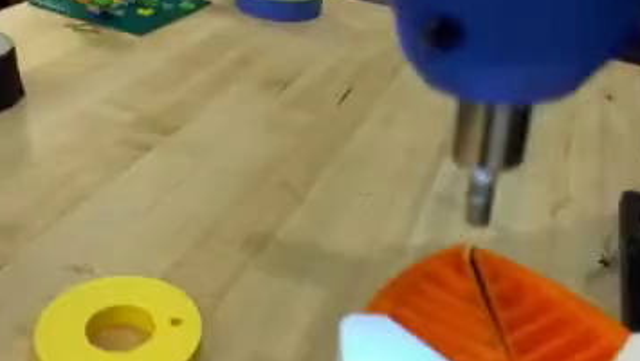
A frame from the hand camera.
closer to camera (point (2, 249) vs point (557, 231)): Point (2, 249)
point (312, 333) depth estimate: 39.5 centimetres
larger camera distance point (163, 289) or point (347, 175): Point (347, 175)
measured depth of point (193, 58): 73.7 centimetres
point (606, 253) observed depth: 51.1 centimetres
